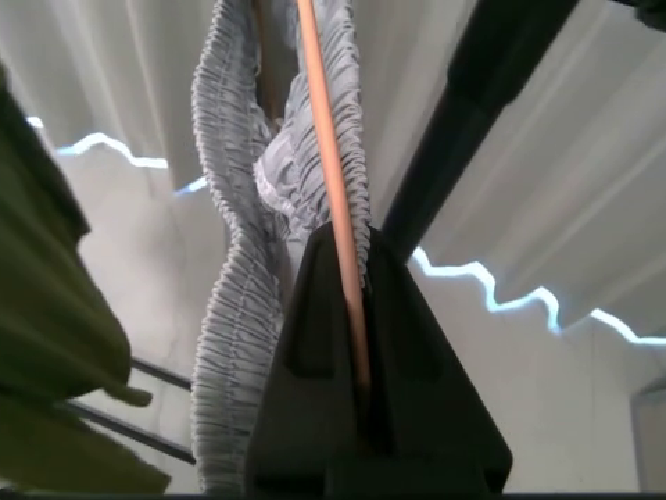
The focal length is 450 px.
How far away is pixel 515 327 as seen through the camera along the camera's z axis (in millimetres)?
1325

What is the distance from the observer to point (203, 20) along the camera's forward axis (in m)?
0.903

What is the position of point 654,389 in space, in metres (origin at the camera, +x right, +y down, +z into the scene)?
(0.915, 0.398, 1.303)

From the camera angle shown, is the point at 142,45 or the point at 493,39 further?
the point at 142,45

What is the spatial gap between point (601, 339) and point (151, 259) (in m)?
1.330

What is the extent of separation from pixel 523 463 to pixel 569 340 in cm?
39.4

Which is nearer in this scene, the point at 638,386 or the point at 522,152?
the point at 522,152

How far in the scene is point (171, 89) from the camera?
41.46 inches

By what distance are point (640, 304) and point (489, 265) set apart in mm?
396

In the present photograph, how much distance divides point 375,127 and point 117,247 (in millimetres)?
797

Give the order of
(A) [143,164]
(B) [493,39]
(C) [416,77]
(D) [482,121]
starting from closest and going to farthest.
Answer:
(B) [493,39]
(D) [482,121]
(C) [416,77]
(A) [143,164]

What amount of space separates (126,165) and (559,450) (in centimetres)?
148.0

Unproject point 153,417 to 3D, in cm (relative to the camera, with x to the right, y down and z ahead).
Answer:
(-42.7, 39.8, 103.6)

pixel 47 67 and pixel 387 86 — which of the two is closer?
pixel 387 86

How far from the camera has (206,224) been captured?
4.337 feet

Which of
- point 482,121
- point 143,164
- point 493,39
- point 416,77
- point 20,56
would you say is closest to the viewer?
point 493,39

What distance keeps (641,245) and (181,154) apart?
1.167 meters

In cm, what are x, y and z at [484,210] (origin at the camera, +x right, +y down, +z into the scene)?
(36.8, -9.6, 110.4)

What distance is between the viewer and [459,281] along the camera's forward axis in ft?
4.430

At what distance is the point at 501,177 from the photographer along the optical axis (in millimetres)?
1003

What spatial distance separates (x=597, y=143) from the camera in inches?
34.55

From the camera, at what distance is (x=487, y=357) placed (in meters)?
1.263

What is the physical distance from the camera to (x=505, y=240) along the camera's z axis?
3.897 ft
